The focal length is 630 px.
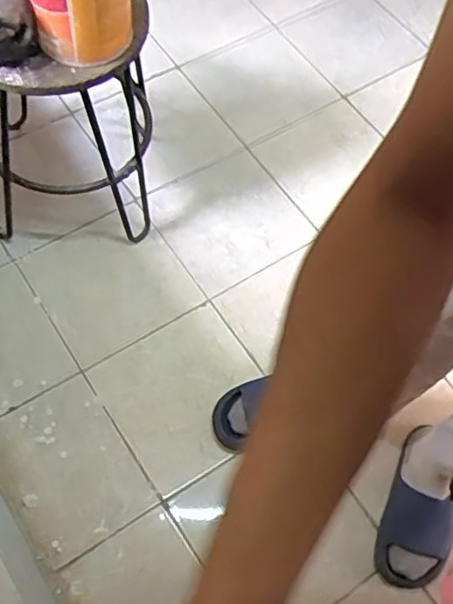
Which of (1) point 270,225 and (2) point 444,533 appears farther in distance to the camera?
(1) point 270,225

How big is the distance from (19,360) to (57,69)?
578 mm

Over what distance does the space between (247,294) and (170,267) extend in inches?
7.12

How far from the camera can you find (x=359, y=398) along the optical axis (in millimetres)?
326

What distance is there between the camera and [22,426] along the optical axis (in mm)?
1170

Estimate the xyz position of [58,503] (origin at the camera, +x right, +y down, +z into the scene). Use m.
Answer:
(-0.305, 0.364, 1.103)

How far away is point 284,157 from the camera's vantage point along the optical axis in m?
1.437

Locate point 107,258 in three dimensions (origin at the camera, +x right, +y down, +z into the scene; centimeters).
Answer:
(-25.7, -9.3, 134.4)

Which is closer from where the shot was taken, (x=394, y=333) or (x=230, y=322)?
(x=394, y=333)

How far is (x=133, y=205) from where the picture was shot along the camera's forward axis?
54.88 inches

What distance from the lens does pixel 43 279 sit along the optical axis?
130.9 centimetres

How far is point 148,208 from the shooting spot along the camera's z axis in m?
1.378

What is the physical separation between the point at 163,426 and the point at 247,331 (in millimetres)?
250

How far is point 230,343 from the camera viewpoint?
49.00 inches

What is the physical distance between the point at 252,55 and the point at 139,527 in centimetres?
119.6

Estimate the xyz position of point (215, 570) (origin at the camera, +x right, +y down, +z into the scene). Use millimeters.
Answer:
(-5, 128, 291)

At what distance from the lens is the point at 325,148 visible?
1413mm

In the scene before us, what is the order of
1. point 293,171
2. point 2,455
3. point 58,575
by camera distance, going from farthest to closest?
point 293,171, point 2,455, point 58,575

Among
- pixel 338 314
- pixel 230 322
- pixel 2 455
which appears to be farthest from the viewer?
pixel 230 322

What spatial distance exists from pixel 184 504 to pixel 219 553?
863 mm

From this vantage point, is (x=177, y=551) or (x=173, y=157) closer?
(x=177, y=551)

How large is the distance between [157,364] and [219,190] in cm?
45.3

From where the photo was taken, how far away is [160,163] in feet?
4.787
